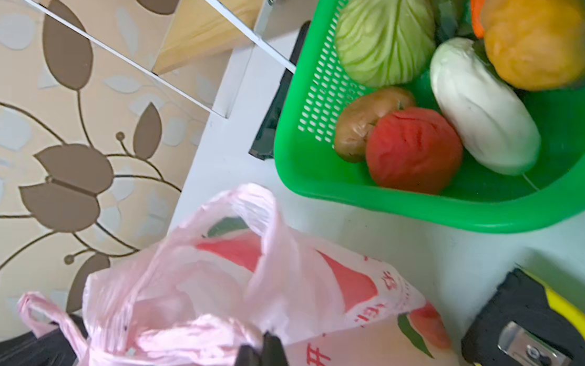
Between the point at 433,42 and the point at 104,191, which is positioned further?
the point at 104,191

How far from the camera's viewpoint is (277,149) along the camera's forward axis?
0.359 m

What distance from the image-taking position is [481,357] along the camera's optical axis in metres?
0.251

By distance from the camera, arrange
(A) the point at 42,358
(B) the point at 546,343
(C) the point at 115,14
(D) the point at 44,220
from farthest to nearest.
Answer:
1. (C) the point at 115,14
2. (D) the point at 44,220
3. (B) the point at 546,343
4. (A) the point at 42,358

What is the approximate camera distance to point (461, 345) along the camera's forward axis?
28.8 cm

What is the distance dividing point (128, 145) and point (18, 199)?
0.205m

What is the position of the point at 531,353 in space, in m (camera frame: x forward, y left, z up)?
(0.233, -0.140, -0.094)

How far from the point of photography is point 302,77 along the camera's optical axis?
1.225 feet

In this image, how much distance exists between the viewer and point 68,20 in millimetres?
593

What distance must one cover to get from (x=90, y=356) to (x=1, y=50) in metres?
0.628

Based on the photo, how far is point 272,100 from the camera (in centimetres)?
54.5

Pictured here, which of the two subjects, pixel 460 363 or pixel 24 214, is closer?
pixel 460 363

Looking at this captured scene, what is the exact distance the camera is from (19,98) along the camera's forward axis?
0.553m

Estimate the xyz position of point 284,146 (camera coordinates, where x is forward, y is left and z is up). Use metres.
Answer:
(0.359, 0.009, 0.035)

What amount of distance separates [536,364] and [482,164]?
0.423 feet

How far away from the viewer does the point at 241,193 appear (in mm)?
172

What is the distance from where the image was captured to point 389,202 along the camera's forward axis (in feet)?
0.840

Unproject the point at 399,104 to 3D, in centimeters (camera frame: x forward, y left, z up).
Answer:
(32.6, -9.5, 6.8)

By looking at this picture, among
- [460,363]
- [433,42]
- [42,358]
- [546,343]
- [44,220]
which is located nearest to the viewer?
[42,358]

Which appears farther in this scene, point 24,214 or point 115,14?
point 115,14

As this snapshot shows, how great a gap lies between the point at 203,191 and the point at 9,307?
0.373 m

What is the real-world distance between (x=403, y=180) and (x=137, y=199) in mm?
581

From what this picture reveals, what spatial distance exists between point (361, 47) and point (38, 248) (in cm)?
61.8
